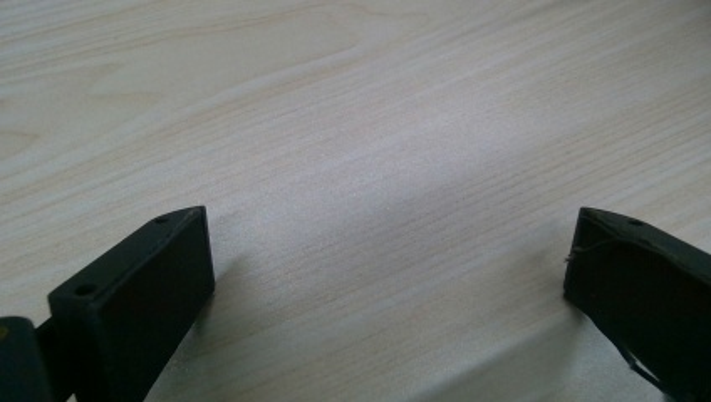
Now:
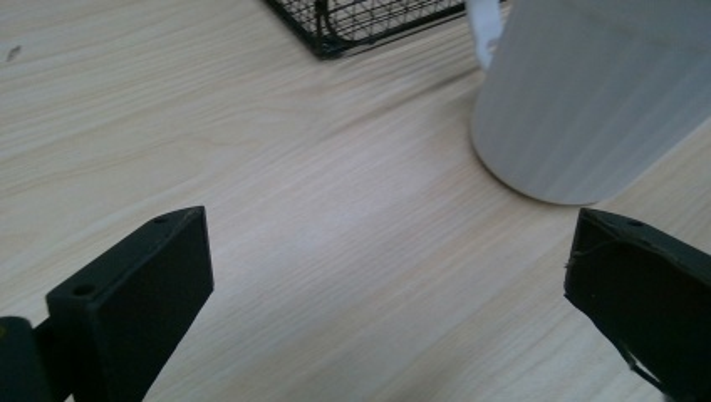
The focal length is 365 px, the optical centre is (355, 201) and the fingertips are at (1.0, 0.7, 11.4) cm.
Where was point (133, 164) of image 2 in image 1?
[271, 29]
